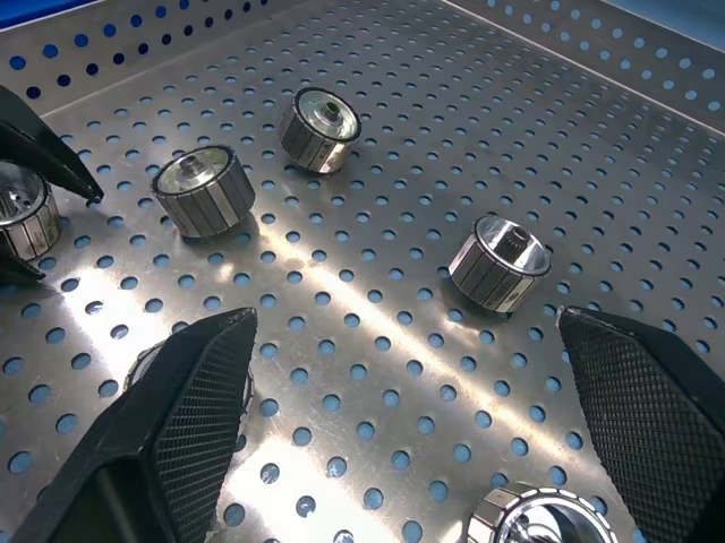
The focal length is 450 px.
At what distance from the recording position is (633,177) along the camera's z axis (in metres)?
0.275

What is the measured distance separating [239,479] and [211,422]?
84mm

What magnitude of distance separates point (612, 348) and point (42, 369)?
17.7 centimetres

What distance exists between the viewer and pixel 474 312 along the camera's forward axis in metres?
0.199

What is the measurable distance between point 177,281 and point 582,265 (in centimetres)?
19.3

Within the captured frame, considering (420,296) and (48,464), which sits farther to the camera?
(420,296)

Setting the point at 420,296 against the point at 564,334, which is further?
the point at 420,296

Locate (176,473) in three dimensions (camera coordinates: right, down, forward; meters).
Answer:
(-0.026, 0.029, 0.064)

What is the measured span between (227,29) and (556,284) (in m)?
0.261

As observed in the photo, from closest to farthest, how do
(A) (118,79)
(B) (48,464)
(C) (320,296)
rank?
(B) (48,464), (C) (320,296), (A) (118,79)

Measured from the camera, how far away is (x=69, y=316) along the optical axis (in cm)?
17.1

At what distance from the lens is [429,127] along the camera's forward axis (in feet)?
0.900

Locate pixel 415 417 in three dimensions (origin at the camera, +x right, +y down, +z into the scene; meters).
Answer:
(0.022, 0.054, 0.168)

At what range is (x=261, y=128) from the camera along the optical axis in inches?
9.87

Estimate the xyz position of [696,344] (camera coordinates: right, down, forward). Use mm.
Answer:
(159, 34, 209)

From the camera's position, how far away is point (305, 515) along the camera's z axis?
0.471 feet

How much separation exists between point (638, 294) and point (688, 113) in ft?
0.614

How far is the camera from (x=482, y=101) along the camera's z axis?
0.300m

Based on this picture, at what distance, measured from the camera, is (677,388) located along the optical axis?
0.066 meters

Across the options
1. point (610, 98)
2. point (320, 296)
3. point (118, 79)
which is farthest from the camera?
point (610, 98)

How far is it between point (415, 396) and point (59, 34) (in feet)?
0.799

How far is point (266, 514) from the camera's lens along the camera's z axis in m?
0.142

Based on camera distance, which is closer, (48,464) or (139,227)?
(48,464)
